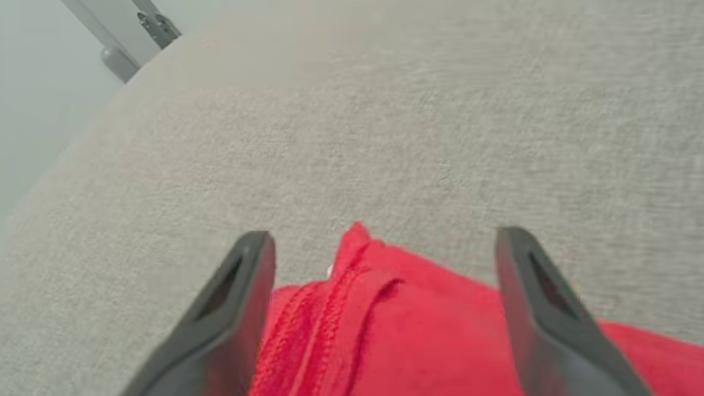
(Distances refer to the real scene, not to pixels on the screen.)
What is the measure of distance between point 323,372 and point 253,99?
0.821 ft

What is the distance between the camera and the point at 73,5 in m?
1.079

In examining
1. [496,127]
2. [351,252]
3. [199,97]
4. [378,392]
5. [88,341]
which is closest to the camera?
[378,392]

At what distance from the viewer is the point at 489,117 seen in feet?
0.810

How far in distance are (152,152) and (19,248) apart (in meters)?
0.128

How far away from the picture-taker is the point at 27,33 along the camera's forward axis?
1.041 meters

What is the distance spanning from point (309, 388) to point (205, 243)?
6.03 inches

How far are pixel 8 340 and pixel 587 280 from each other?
33.3 centimetres

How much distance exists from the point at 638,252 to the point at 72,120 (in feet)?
3.776

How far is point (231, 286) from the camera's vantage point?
9.3 cm

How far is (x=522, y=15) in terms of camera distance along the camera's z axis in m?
0.290

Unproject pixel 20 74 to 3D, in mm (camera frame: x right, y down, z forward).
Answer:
(-621, -231, 1040)

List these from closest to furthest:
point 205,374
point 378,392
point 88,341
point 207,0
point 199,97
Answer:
1. point 205,374
2. point 378,392
3. point 88,341
4. point 199,97
5. point 207,0

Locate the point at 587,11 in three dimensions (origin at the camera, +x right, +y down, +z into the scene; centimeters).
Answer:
(11.5, -9.1, 26.6)

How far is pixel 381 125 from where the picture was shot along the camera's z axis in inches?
11.06

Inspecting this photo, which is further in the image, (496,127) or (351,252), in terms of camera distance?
(496,127)

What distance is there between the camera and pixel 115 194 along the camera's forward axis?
38.3 cm

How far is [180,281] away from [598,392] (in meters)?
0.243

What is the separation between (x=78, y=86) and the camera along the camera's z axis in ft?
3.704

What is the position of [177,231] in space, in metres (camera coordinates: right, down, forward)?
(-0.098, 0.018, 0.312)

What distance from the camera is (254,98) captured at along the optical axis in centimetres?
37.0

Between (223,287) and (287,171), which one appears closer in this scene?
(223,287)

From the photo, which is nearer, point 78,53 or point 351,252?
point 351,252
